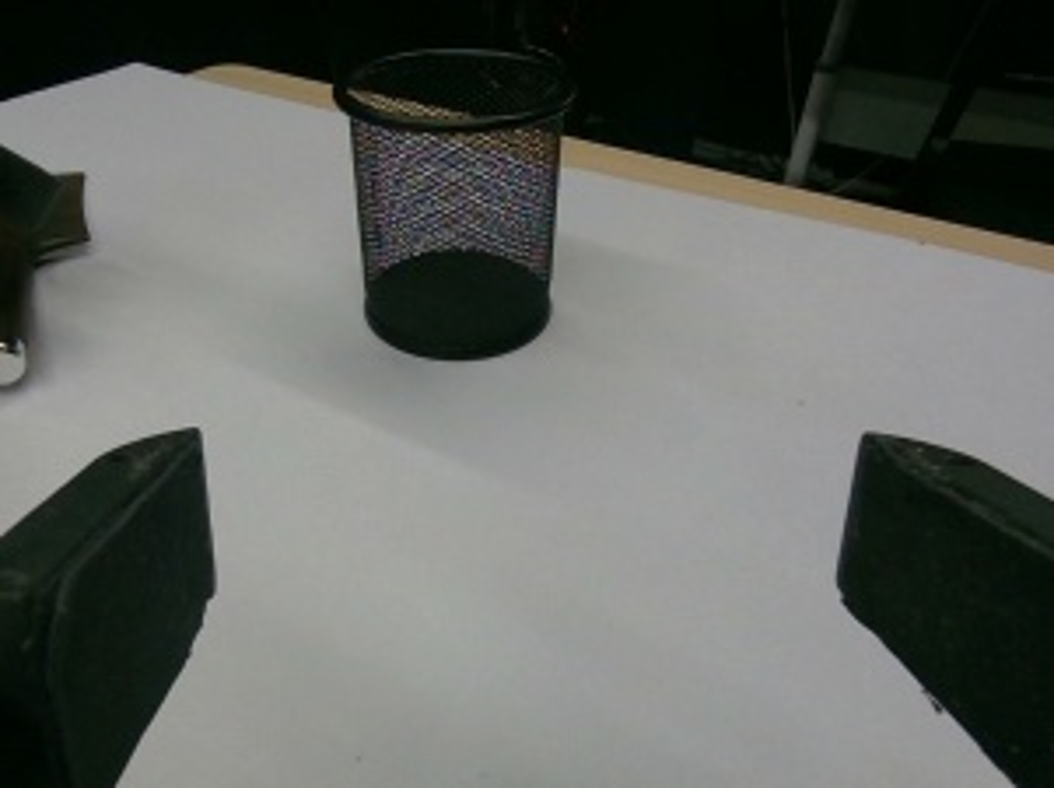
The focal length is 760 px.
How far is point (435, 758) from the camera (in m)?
0.19
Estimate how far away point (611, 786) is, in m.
0.18
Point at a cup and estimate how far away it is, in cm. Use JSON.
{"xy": [488, 222], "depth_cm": 27.7}
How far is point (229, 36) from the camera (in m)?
1.45
